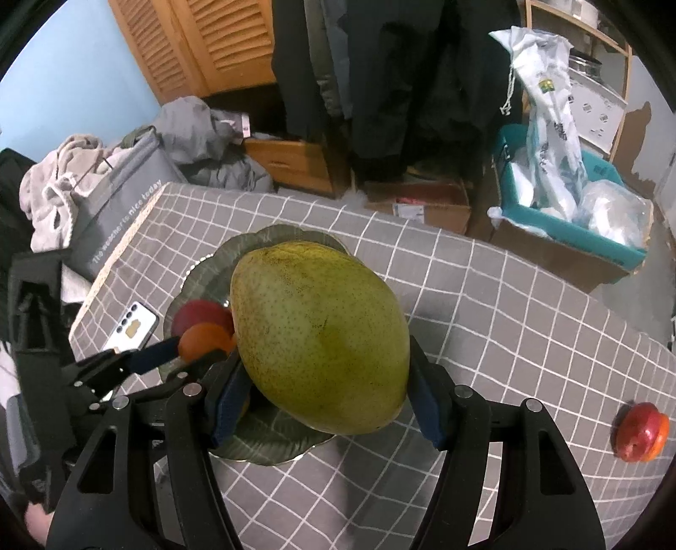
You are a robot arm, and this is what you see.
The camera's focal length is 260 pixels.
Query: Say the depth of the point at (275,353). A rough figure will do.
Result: 8 cm
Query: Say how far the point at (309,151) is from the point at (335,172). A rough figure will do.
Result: 11 cm
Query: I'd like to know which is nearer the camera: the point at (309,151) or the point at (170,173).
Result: The point at (170,173)
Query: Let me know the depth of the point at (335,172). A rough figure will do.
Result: 77 cm
